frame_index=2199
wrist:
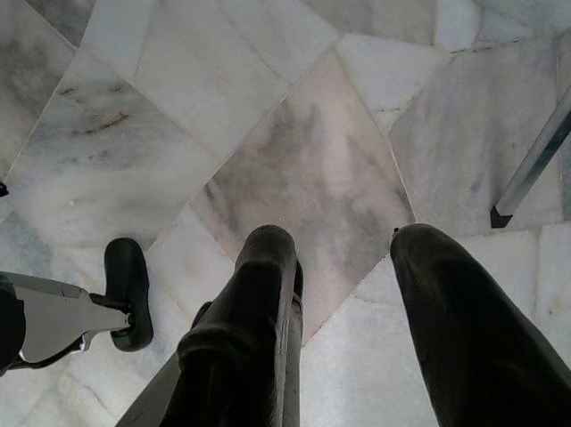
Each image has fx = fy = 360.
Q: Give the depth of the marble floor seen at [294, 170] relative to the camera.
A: 62.5 centimetres
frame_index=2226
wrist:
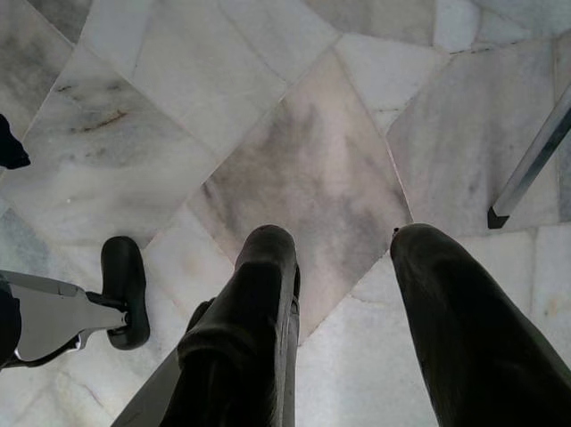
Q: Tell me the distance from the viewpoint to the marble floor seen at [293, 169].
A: 62.5 centimetres
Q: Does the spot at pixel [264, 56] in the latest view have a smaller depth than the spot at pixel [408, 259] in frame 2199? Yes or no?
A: No
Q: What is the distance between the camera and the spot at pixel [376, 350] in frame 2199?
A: 61.1 centimetres
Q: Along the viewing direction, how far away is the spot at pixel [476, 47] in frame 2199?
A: 61.5 centimetres
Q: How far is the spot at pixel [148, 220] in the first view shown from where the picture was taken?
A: 63.5 centimetres
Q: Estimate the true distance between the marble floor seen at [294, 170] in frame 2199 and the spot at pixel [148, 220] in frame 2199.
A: 27.2 centimetres
